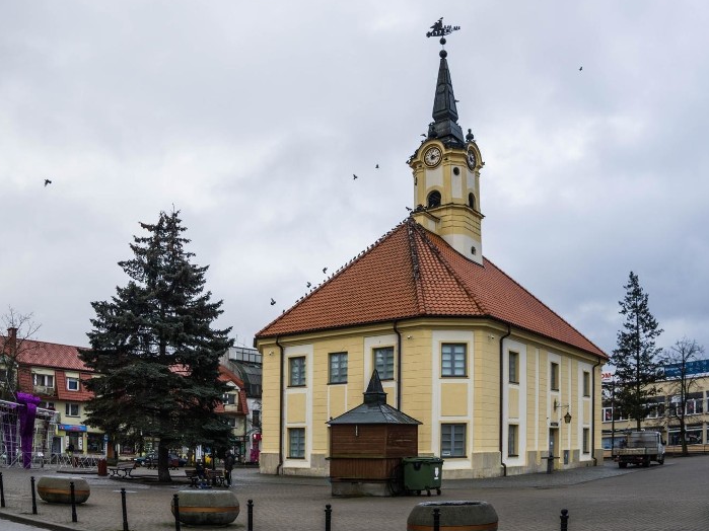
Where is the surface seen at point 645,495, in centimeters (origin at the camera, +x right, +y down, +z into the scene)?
(794, 627, 2342)

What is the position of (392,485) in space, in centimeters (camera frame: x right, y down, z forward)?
(112, 660, 2552)

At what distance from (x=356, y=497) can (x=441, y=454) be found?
8188mm

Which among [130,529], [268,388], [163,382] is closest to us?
[130,529]

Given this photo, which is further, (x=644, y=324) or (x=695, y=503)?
(x=644, y=324)

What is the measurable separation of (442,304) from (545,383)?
27.8ft

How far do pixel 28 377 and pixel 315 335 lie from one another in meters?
45.2

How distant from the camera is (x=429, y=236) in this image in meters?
41.0

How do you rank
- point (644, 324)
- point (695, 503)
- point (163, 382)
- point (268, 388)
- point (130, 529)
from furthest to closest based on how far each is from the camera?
1. point (644, 324)
2. point (268, 388)
3. point (163, 382)
4. point (695, 503)
5. point (130, 529)

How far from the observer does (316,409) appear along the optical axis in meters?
36.2

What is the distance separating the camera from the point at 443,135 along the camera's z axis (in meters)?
43.9

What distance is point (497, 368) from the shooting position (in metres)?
34.7

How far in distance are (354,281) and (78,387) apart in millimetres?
49322

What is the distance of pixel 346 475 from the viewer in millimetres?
25782

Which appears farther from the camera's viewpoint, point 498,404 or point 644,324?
point 644,324

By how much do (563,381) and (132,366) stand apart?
21321 millimetres

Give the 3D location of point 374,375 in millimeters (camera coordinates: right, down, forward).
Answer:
(662, 3595, 27815)

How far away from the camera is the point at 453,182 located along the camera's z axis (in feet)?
140

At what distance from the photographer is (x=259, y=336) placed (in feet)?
127

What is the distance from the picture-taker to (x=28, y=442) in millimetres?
40180

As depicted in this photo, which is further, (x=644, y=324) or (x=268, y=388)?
(x=644, y=324)

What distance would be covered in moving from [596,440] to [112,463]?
30.4 m

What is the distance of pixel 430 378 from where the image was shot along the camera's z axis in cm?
3330
